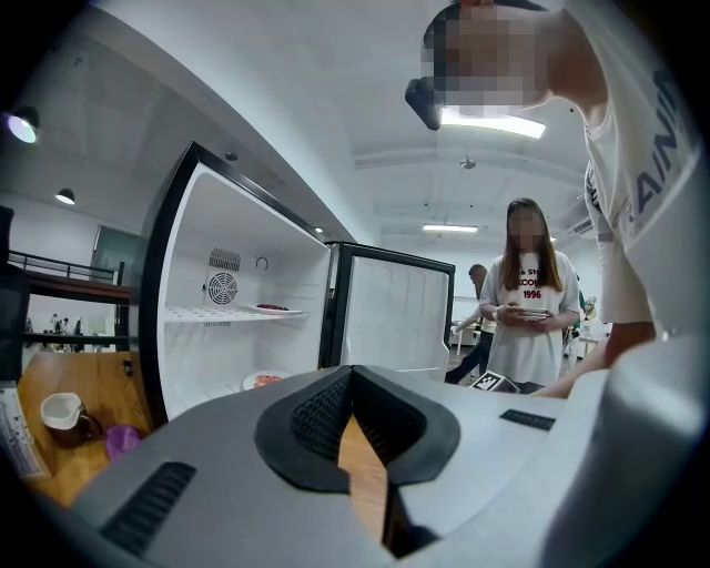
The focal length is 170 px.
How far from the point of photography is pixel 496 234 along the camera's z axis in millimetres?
3860

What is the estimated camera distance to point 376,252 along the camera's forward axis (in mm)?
492

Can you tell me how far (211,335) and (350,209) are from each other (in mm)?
2750

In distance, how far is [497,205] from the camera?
9.444 ft

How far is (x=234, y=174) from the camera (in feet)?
0.61

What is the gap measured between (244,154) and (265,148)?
1623 mm

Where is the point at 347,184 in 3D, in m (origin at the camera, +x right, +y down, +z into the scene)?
(-0.072, -1.646, 2.522)

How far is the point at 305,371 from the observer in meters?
0.46

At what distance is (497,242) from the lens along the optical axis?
3889 millimetres

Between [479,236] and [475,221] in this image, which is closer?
[475,221]

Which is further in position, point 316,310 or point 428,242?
point 428,242

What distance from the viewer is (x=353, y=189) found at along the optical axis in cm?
273.9

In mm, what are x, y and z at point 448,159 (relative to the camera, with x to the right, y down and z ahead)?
(1574, -2051, 2140)

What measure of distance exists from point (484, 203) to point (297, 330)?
443.5cm

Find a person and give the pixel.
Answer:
(530, 312)

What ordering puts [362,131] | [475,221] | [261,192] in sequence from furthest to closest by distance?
[475,221] > [362,131] > [261,192]

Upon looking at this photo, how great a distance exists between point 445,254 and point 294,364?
4955 mm

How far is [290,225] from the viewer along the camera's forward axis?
0.32 metres
